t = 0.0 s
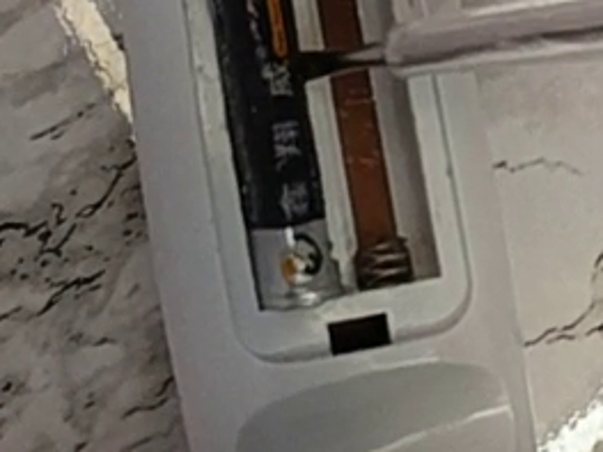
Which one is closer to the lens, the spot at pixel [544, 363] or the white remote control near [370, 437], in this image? the white remote control near [370, 437]
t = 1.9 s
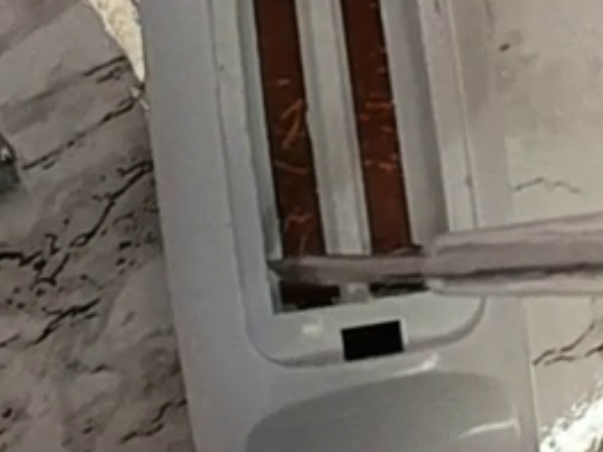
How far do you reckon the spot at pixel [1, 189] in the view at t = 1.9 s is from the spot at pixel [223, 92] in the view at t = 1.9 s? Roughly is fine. around 4 centimeters
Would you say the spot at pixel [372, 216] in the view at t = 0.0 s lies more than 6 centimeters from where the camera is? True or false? true
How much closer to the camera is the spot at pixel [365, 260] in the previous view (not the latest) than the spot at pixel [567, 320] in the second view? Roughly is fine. 2 centimeters
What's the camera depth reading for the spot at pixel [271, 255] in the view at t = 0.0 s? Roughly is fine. around 9 centimeters
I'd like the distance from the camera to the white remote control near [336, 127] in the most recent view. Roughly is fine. around 9 centimeters
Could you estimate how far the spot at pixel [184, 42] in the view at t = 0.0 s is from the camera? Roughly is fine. around 9 centimeters
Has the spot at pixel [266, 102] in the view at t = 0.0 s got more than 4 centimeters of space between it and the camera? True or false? true
